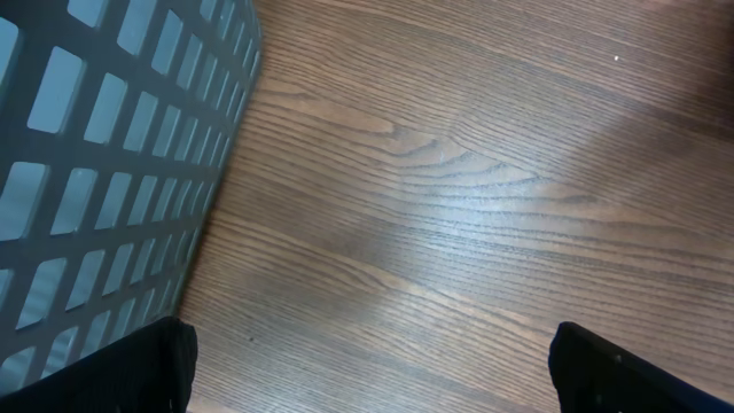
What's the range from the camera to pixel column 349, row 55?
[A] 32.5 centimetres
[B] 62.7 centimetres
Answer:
[A] 32.5 centimetres
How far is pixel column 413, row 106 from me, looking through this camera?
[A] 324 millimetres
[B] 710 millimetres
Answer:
[A] 324 millimetres
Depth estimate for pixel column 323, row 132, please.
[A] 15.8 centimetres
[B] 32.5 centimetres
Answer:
[B] 32.5 centimetres
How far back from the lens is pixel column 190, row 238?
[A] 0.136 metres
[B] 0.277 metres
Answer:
[B] 0.277 metres
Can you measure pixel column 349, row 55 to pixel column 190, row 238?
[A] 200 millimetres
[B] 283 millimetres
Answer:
[A] 200 millimetres
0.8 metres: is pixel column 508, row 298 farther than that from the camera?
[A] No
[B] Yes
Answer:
[A] No
